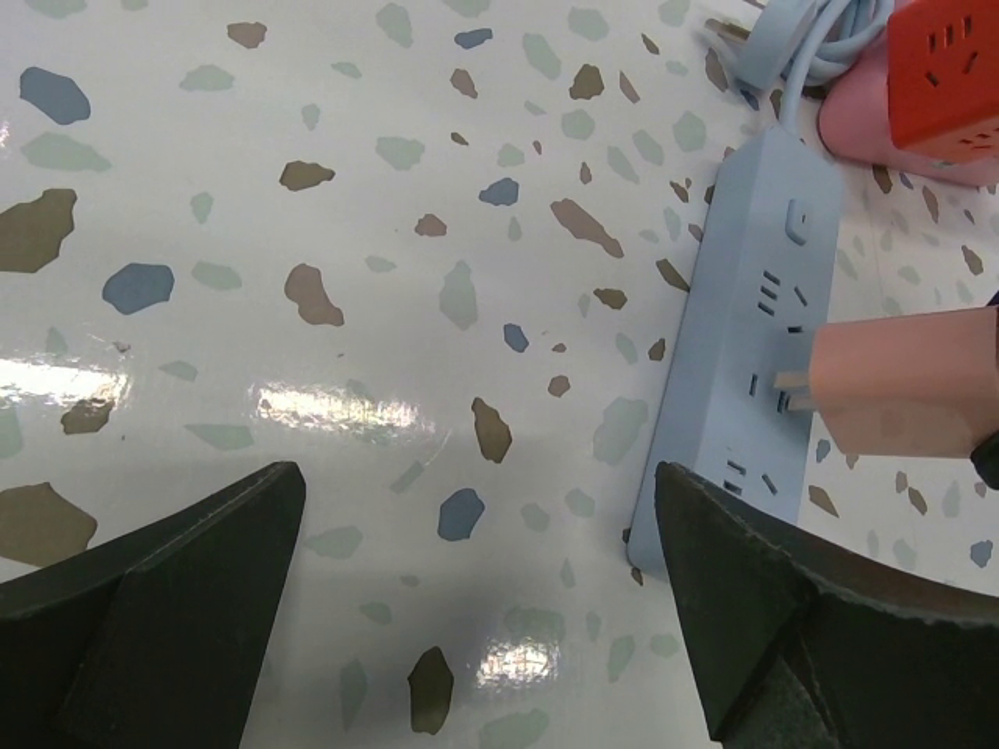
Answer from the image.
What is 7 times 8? 7 times 8 is 56.
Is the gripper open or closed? It is open.
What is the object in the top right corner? It is a red cube with socket slots.
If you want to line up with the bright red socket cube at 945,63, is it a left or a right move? right
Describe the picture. Two dark gripper fingers reach over a white speckled surface with a pale blue-grey power strip, a pinkish plug with its prongs at the strip, and a red socket cube in the corner.
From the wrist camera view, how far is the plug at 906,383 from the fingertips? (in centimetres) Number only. 11.1
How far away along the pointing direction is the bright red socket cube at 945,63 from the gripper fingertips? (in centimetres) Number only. 16.5
